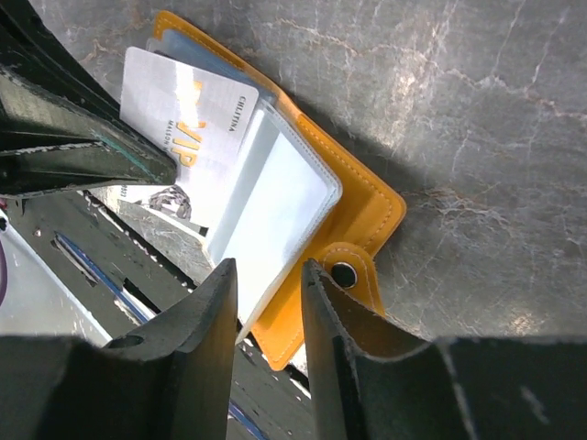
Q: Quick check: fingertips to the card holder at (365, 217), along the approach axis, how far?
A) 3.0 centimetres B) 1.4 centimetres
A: B
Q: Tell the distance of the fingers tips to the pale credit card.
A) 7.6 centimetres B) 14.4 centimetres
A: A
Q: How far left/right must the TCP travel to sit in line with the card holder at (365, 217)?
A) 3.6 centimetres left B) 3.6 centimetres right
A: B
